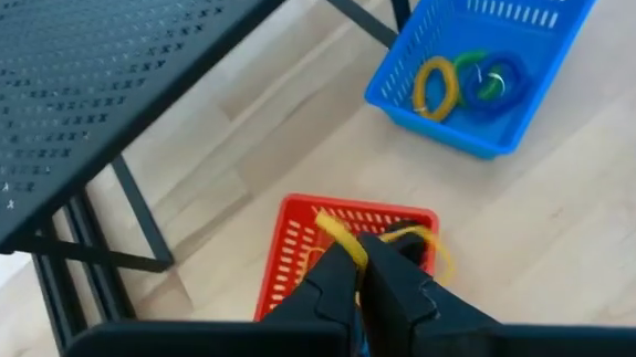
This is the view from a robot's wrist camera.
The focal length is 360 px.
Pixel [272, 157] and pixel [319, 239]: distance, in m? Tell me briefly.
My estimate is 0.098 meters.
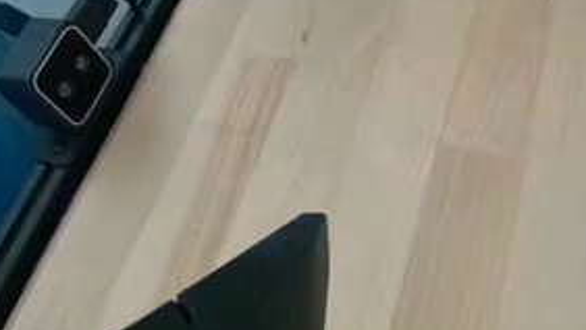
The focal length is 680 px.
Pixel [414, 48] and pixel [84, 108]: distance, in m? Tell me briefly.
My estimate is 0.186 meters.
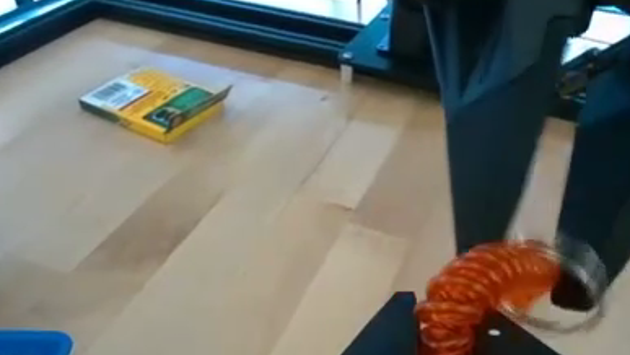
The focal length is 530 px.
Pixel [275, 240] and pixel [427, 106]: distance, in m? Tell me briefly.
My estimate is 0.217 meters.
